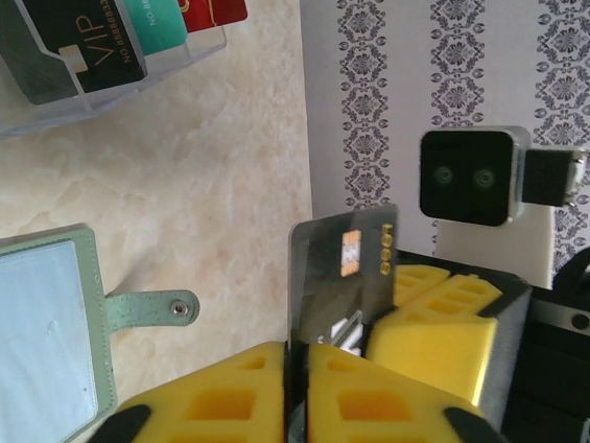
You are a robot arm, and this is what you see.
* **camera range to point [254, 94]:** 41.7 cm
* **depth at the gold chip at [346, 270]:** 10.4 cm
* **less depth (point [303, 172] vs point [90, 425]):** point [90, 425]
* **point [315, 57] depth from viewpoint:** 62.2 cm
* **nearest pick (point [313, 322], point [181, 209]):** point [313, 322]
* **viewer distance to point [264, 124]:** 44.4 cm
